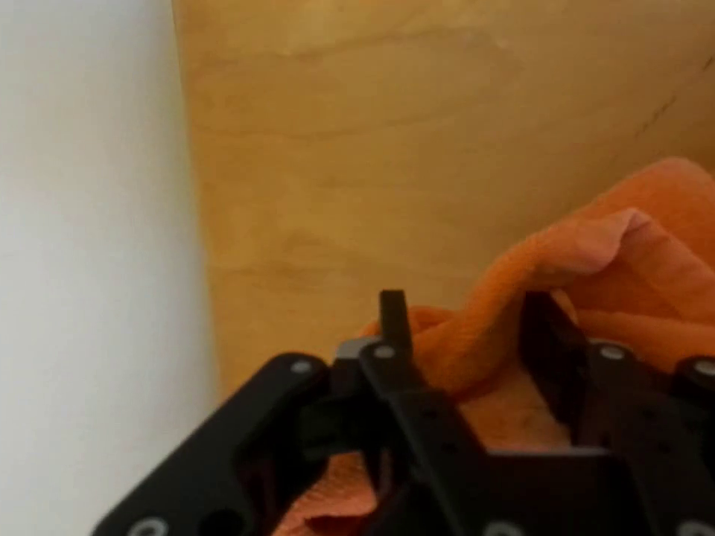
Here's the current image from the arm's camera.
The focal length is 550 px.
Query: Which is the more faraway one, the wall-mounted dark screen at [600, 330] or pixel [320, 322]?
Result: no wall-mounted dark screen in this image
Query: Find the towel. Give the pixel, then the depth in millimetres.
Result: [685, 283], 149 millimetres
